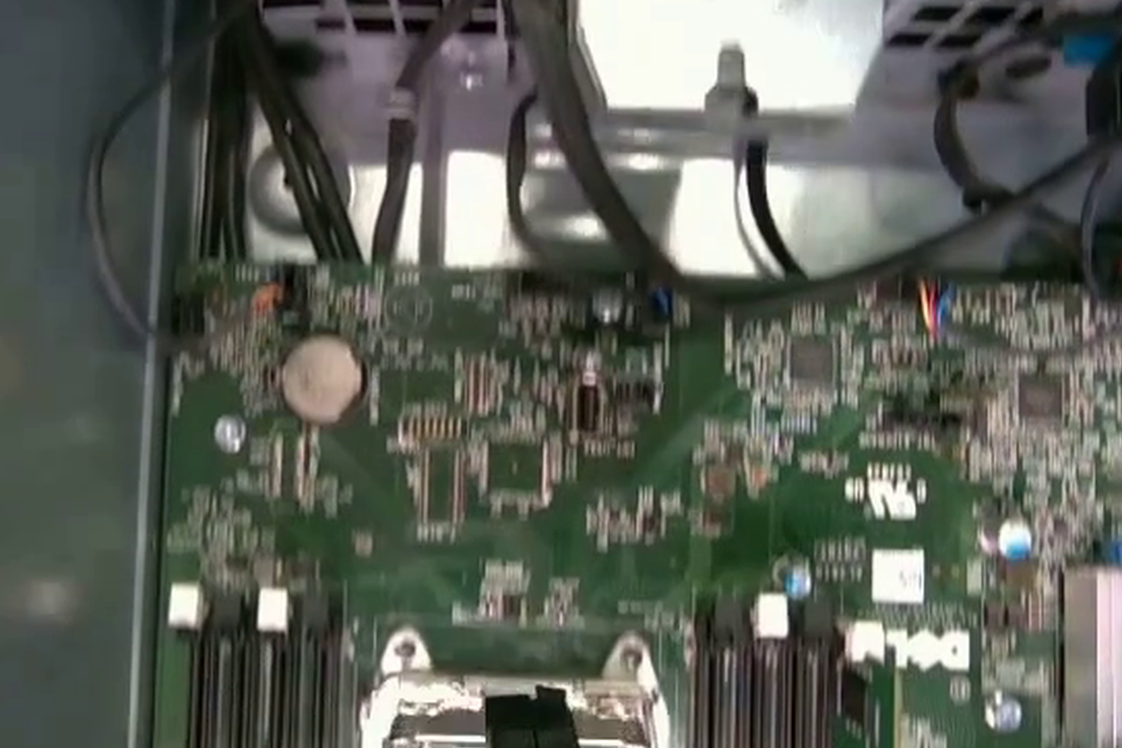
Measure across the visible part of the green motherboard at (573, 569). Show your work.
Real size ~ 22.6 cm
Opposite edges: (161, 564), (1064, 576)
Apparent size = sqrt((1064 - 161)**2 + (576 - 564)**2) = 903 px
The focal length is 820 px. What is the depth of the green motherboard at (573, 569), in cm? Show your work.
Depth = focal length * real size / apparent size = 820 * 22.6 / 903 = 20.5 cm
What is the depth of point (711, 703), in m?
0.199
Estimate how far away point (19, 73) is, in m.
0.143
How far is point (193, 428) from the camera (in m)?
0.207
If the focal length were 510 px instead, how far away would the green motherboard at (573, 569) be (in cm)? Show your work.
Depth = focal length * real size / apparent size = 510 * 22.6 / 903 = 12.8 cm
